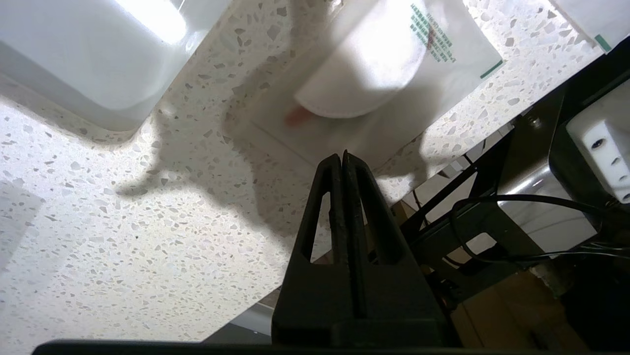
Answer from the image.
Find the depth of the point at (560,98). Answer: about 11 inches
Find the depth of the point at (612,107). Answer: about 10 inches
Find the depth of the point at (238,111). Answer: about 6 inches
